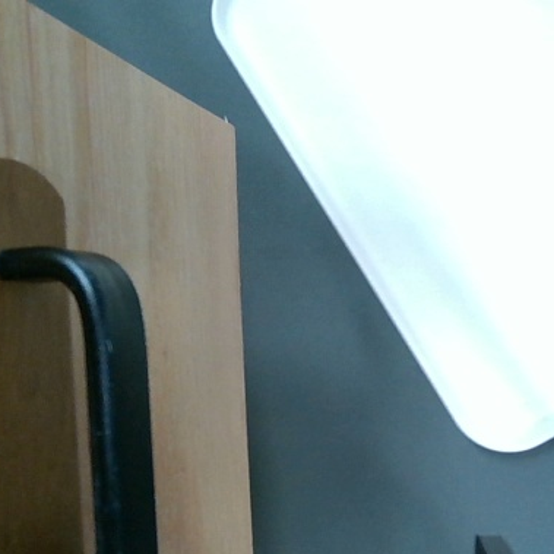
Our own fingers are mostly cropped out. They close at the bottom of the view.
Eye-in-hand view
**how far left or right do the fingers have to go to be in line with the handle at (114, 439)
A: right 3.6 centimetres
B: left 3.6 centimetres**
B

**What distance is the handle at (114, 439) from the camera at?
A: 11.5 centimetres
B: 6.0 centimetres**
A

